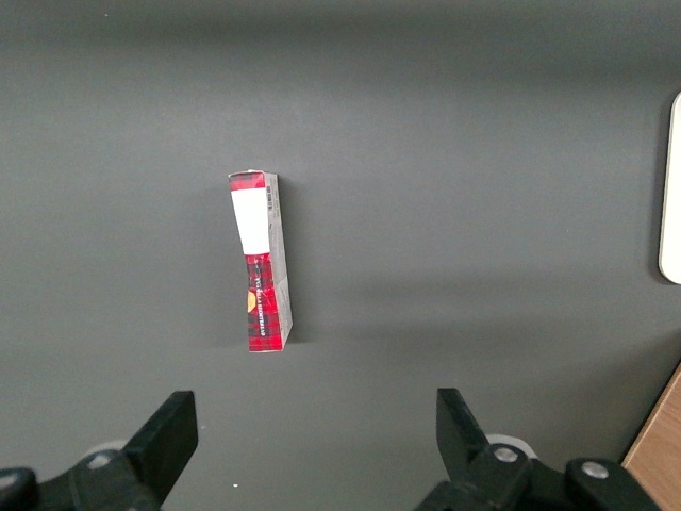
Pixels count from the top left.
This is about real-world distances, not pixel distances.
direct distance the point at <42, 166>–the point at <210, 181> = 8.5 inches
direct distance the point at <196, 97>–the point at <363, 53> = 8.3 inches
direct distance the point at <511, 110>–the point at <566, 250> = 7.8 inches
